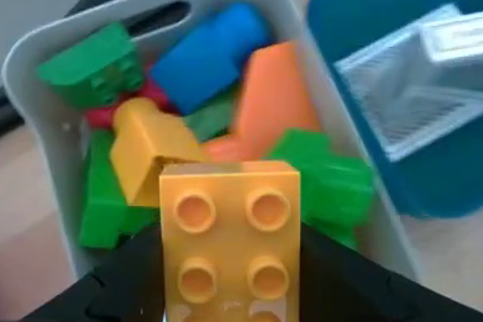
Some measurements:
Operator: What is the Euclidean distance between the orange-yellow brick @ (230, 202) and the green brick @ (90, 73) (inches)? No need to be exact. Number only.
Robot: 5
